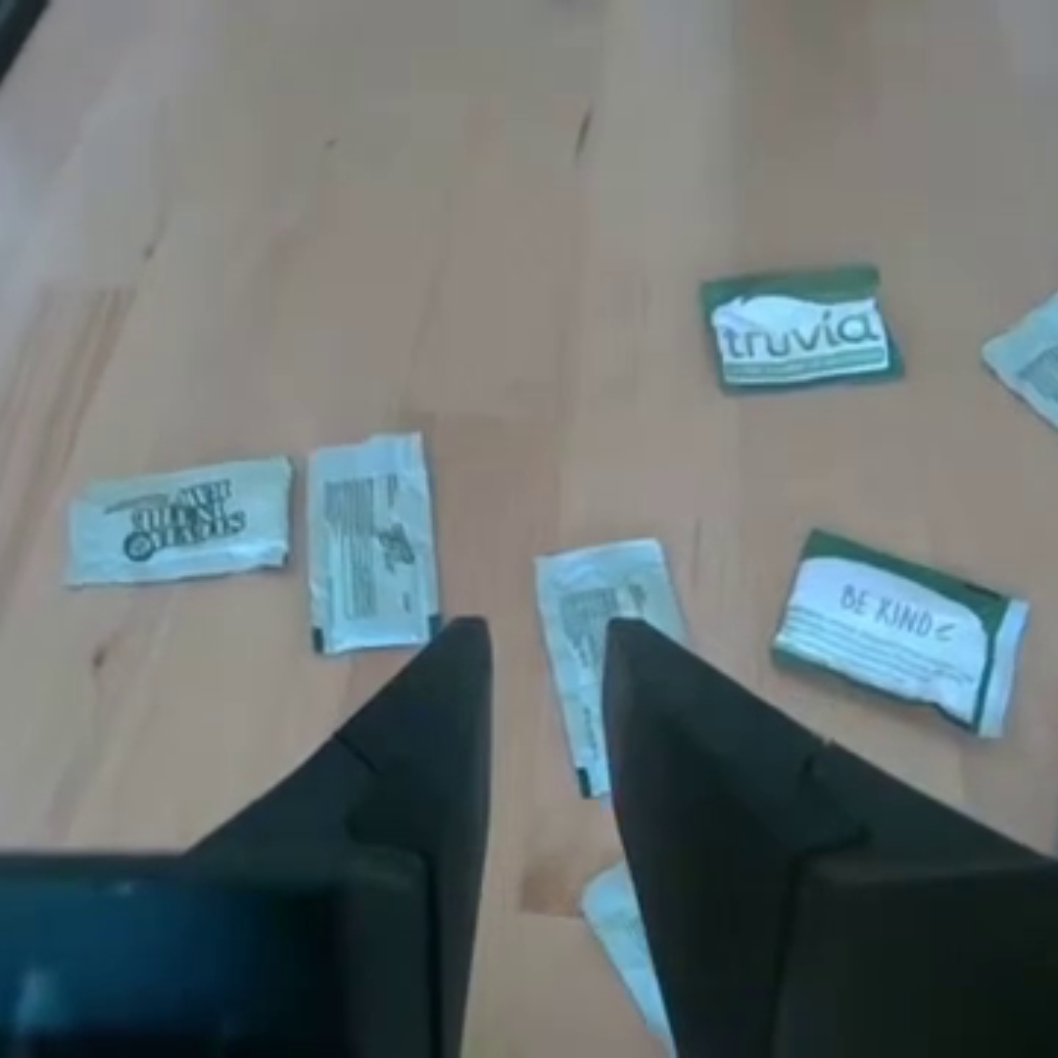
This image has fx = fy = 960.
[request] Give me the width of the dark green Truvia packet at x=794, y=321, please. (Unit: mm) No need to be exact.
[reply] Around 48 mm
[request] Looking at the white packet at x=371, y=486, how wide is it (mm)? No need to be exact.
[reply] Around 33 mm
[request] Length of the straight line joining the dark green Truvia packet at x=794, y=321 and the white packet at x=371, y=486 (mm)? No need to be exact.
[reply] Around 131 mm
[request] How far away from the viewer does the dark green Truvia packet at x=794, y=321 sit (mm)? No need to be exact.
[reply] Around 275 mm
